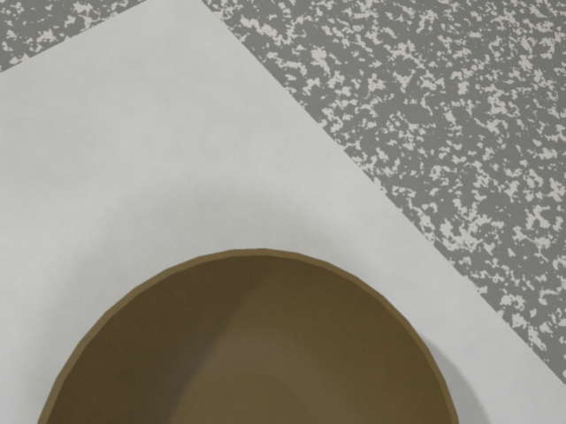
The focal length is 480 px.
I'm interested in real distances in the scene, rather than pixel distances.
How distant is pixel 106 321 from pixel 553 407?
0.755 ft

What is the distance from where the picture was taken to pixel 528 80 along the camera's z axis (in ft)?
1.11

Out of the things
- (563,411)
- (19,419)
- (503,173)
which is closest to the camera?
(19,419)

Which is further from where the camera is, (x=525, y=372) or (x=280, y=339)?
(x=525, y=372)

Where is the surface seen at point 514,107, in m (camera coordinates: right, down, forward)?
(0.158, -0.072, 0.327)

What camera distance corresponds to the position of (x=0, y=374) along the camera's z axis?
0.22 m

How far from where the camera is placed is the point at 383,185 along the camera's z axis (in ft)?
0.94

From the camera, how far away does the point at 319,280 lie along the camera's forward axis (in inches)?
8.38

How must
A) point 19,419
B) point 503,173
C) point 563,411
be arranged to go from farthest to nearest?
1. point 503,173
2. point 563,411
3. point 19,419

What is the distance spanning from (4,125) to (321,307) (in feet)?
0.64

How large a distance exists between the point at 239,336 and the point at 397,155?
0.487 feet

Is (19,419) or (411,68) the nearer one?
(19,419)

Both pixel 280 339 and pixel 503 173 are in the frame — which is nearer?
pixel 280 339

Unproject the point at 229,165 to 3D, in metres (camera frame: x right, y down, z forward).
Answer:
(-0.030, -0.026, 0.272)

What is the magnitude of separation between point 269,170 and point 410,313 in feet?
0.36

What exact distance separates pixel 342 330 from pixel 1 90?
225 millimetres

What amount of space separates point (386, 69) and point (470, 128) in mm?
67

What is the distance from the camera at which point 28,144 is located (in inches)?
10.12

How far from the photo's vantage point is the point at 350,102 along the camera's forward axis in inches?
12.03

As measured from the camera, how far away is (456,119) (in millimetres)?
315

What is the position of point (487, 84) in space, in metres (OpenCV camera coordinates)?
(0.141, -0.088, 0.330)

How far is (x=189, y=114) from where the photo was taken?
28.0 cm

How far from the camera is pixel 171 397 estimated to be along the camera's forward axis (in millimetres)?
219
